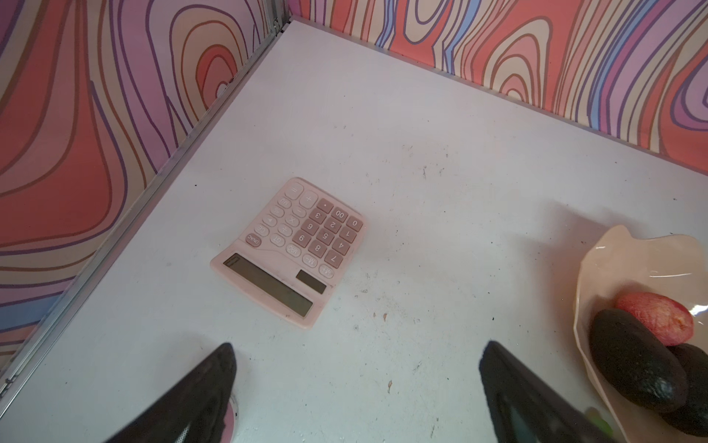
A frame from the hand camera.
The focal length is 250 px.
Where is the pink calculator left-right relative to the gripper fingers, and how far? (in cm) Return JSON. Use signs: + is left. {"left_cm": 7.4}
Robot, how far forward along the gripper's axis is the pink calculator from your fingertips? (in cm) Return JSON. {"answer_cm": 16.2}
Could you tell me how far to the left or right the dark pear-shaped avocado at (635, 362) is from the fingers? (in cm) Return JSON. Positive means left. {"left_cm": -27.9}
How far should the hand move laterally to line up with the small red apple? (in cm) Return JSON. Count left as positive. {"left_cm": -33.2}
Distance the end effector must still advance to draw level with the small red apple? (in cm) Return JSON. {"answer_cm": 14.9}
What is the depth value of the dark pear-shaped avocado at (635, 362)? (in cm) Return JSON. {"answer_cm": 24.5}
